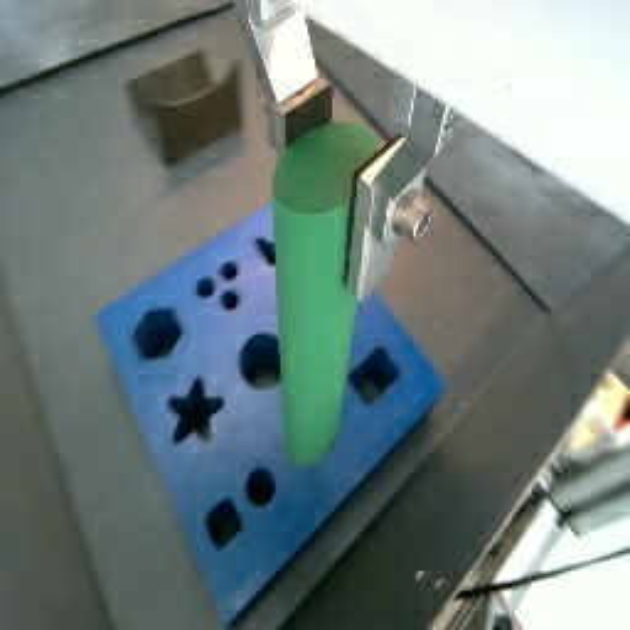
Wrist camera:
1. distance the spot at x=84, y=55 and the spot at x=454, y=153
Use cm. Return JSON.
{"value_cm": 55.2}
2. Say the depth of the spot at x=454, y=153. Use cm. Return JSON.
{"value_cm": 50.6}
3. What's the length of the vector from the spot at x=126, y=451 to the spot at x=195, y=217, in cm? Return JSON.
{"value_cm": 22.2}
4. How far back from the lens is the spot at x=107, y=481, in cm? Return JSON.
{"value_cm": 33.6}
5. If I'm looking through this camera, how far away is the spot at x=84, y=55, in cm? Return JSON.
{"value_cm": 57.8}
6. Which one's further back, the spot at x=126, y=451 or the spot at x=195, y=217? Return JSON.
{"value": "spot at x=195, y=217"}
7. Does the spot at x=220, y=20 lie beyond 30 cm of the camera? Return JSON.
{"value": true}
